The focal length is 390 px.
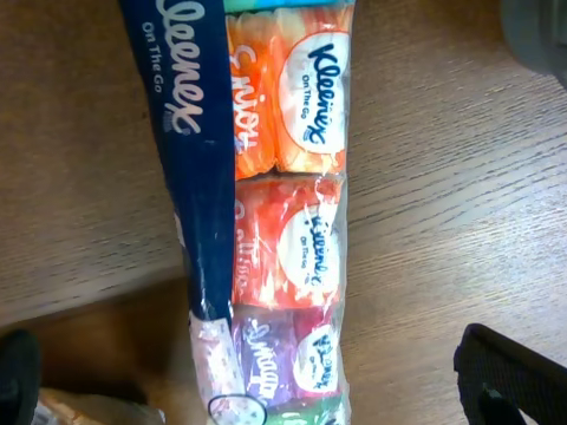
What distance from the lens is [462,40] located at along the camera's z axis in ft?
0.591

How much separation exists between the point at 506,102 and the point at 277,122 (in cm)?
13.7

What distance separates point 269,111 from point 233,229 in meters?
0.042

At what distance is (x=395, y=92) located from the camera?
18.6 cm

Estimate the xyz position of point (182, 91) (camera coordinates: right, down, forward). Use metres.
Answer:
(-0.030, -0.036, 0.113)

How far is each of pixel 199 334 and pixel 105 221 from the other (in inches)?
3.24

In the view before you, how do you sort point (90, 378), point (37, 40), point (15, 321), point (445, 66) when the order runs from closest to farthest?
point (37, 40)
point (445, 66)
point (15, 321)
point (90, 378)

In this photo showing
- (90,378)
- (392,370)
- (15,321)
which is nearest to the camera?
(15,321)

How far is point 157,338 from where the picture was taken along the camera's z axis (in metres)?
0.224

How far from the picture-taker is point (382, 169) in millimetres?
200

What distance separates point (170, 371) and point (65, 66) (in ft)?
0.592

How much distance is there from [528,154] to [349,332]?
0.142 meters

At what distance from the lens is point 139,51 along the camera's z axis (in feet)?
0.369

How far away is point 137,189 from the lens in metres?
0.187

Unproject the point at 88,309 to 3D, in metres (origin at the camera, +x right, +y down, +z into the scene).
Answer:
(-0.111, 0.055, 0.210)

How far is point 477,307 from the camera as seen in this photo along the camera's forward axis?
9.66 inches

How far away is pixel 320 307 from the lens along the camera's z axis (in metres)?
0.154

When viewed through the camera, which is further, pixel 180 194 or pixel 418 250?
pixel 418 250

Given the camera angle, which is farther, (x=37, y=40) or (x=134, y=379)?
(x=134, y=379)

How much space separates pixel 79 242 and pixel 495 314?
0.253 m

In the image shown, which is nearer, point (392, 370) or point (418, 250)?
point (418, 250)

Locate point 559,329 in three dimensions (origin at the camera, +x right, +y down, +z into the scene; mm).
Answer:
(184, 78, 262)

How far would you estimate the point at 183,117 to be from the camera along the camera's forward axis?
0.116m
